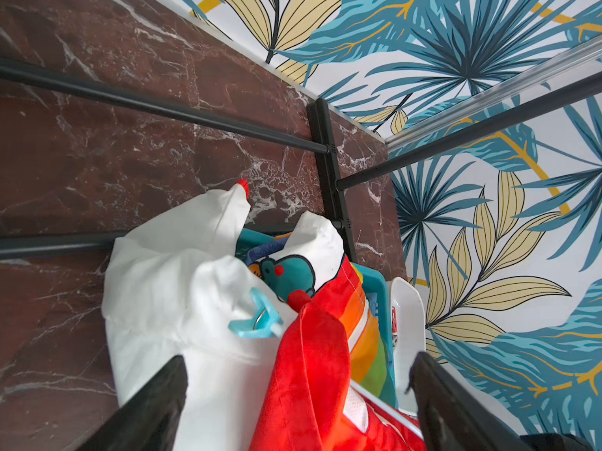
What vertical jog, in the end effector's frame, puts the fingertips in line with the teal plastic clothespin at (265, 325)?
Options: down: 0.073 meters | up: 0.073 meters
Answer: down: 0.073 meters
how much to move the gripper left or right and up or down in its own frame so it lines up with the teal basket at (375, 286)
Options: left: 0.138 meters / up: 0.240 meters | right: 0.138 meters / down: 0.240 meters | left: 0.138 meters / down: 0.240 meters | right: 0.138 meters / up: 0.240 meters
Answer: right: 0.138 meters / down: 0.240 meters
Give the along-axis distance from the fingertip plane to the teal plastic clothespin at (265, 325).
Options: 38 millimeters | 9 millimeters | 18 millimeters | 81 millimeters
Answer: 81 millimeters
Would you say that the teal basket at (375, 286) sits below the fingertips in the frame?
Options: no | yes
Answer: no
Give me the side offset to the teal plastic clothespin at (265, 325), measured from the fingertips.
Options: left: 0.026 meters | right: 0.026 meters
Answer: left: 0.026 meters
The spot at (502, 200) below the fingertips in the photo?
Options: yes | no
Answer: no
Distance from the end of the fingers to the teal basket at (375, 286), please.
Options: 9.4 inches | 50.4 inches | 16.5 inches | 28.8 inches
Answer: 16.5 inches
